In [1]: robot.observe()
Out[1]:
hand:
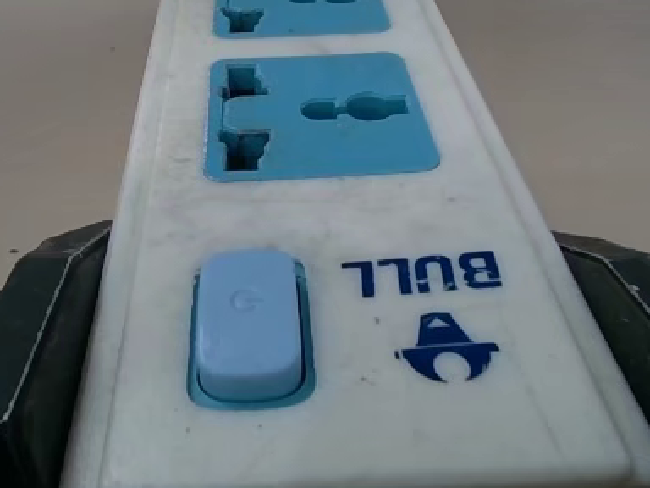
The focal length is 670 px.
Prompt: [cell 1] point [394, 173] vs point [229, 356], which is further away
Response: Point [394, 173].

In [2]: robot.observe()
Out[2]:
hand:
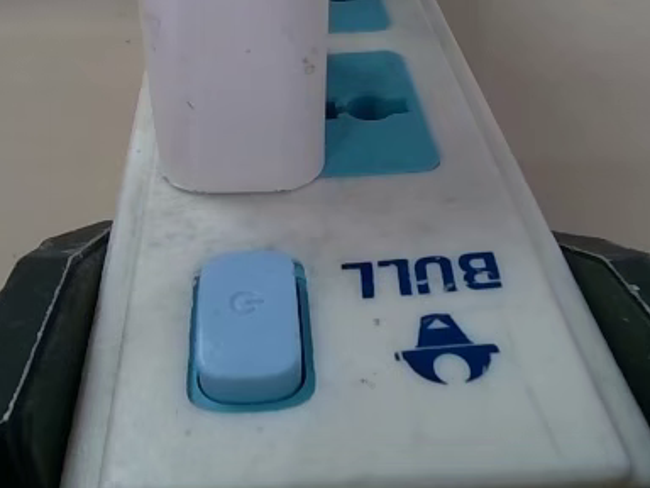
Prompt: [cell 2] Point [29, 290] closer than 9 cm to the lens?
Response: yep

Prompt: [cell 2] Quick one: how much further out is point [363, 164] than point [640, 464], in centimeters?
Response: Point [363, 164] is farther by 2.5 cm.

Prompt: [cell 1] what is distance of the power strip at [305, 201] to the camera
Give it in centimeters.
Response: Looks like 8.4 cm.

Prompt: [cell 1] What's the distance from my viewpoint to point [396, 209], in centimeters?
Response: I'd say 8.3 cm.

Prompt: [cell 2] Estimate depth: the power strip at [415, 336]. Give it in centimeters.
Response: About 7.2 cm from the camera.

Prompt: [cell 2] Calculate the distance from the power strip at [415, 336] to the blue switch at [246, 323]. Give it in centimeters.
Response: Roughly 1.8 cm in a straight line.

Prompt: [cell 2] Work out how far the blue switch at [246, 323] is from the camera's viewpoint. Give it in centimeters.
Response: Maybe 7.0 cm.

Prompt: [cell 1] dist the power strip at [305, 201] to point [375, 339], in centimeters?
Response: My estimate is 2.2 cm.

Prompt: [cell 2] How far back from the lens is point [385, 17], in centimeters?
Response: I'd estimate 12.1 cm.

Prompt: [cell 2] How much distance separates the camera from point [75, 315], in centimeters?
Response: 7.3 cm, roughly.

